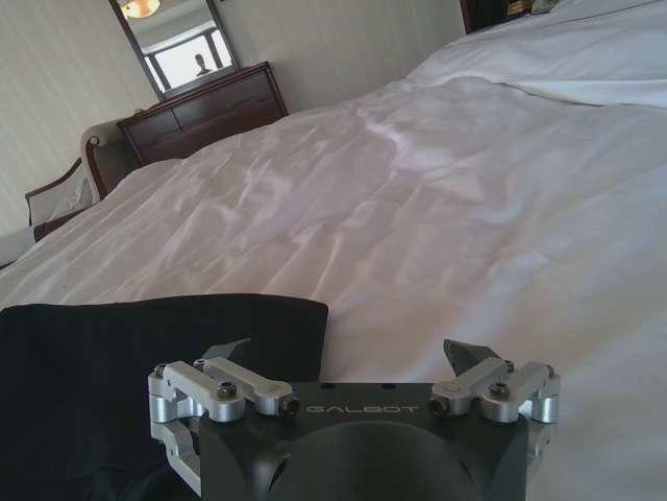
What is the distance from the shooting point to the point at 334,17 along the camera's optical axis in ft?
10.333

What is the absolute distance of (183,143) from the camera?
296.5 centimetres

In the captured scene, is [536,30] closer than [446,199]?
No

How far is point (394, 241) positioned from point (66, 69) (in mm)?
3723

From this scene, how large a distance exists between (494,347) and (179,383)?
0.180 meters

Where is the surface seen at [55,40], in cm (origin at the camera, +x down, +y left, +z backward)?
(-160.9, 205.1, -303.6)

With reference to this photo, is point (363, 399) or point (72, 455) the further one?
point (72, 455)

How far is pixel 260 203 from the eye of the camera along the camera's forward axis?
62.9 cm

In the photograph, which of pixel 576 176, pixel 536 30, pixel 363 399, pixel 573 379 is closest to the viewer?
pixel 363 399

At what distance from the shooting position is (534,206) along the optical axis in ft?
1.138

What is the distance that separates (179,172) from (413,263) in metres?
1.074

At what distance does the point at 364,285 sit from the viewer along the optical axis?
0.339 meters

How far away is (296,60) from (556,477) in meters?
3.512

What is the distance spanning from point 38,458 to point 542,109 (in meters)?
0.640

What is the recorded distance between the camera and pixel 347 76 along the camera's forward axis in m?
3.332

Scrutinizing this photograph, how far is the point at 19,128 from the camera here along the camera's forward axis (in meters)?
3.253

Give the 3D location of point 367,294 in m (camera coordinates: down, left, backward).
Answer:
(0.032, -0.031, -0.327)

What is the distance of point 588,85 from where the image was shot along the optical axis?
1.692ft

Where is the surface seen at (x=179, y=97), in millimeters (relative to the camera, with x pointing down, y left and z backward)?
(-1099, 1045, -2843)

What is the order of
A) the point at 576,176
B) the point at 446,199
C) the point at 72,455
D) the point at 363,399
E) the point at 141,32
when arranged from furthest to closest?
1. the point at 141,32
2. the point at 446,199
3. the point at 576,176
4. the point at 72,455
5. the point at 363,399

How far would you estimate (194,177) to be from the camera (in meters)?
0.950

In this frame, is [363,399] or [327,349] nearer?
[363,399]

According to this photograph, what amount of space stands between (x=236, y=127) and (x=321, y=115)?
177.3 cm
